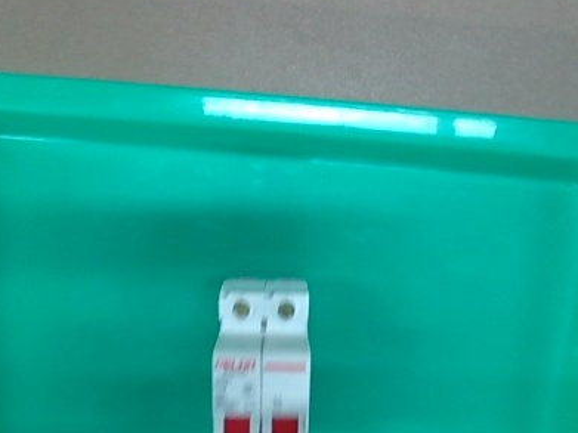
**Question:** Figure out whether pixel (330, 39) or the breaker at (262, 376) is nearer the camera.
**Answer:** The breaker at (262, 376)

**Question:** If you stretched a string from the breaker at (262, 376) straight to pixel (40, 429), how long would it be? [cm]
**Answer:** Around 13.7 cm

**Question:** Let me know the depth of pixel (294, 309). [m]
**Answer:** Around 0.225 m

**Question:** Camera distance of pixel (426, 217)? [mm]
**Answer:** Around 262 mm

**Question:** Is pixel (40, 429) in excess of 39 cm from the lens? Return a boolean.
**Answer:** False

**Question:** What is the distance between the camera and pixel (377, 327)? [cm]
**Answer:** Around 26.8 cm

